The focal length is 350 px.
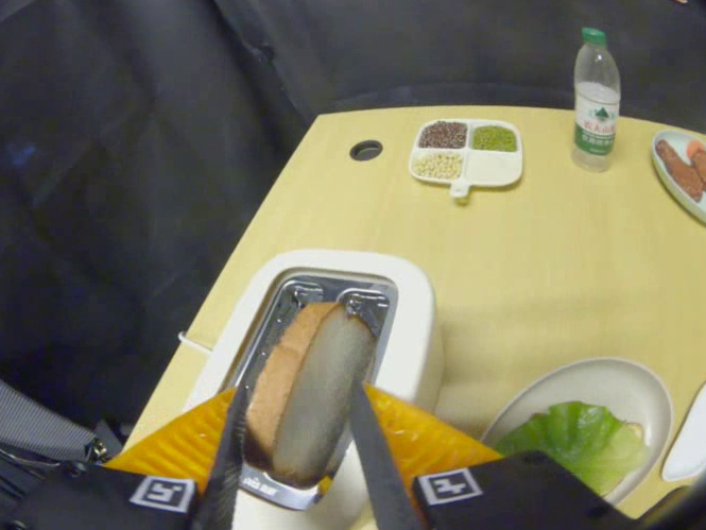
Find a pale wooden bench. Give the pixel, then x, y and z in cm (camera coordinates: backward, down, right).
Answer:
(569, 287), at (-32.4, 2.8, 23.6)

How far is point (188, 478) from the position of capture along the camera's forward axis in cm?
6.8

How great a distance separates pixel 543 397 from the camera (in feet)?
0.820

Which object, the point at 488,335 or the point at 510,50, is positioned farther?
the point at 510,50

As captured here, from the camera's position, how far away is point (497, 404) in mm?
277

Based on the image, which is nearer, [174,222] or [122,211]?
[122,211]

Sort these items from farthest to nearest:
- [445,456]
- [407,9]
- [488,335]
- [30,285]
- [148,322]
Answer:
[148,322]
[407,9]
[30,285]
[488,335]
[445,456]

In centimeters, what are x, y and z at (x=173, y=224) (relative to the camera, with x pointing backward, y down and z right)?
(-64.0, -9.5, -36.4)

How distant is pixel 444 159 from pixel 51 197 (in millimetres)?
631

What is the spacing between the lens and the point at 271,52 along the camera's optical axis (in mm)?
618

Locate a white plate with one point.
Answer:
(622,388)

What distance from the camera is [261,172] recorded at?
778mm

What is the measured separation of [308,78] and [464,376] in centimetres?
73.6

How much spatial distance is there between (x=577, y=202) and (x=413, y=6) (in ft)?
1.671

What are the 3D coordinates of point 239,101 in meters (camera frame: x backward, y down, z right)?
(-0.640, -0.403, -0.231)

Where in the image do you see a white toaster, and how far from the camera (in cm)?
[405, 329], 16.5 cm

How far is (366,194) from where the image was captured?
497 millimetres

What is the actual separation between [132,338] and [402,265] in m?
0.694

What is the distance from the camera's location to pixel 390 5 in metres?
0.494

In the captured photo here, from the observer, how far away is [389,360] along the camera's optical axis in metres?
0.156
